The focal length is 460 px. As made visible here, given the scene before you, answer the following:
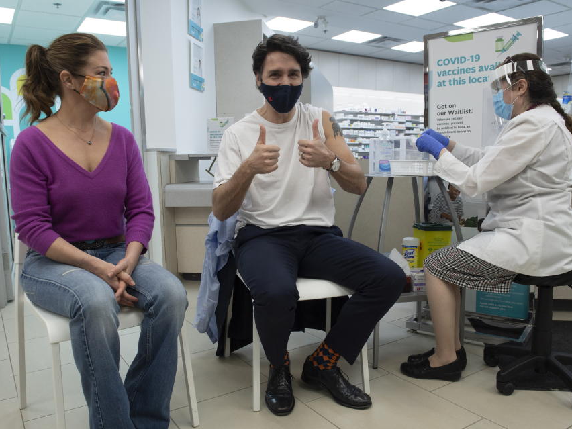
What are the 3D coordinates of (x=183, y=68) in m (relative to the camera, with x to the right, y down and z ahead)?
(-0.85, -1.22, 3.84)

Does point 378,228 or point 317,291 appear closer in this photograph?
point 317,291

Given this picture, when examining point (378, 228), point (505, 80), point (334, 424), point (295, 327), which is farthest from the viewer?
point (378, 228)

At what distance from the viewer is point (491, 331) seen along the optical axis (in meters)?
2.40

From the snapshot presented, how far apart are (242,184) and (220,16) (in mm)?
3635

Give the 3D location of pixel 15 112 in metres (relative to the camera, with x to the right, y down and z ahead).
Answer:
(-4.54, -1.72, 7.81)

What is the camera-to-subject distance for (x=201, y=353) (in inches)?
89.7

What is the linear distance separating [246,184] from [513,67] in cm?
119

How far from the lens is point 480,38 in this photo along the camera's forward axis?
247 cm

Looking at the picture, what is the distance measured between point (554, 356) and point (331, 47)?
320 inches

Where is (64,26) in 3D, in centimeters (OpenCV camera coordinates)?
(-332, -281, 693)

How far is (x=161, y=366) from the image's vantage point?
4.68 ft

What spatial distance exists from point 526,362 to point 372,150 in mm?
1175

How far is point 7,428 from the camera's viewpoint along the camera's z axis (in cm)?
164

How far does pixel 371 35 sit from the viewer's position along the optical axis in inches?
323

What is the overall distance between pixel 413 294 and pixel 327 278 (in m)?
0.53

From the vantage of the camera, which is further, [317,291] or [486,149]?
[486,149]

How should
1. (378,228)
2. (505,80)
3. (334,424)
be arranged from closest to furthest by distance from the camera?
(334,424) < (505,80) < (378,228)

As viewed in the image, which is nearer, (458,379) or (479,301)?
(458,379)

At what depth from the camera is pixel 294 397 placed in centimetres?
178

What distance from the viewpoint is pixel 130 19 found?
3502 mm

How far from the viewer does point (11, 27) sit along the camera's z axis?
22.3ft

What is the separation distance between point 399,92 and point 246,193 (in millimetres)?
9554
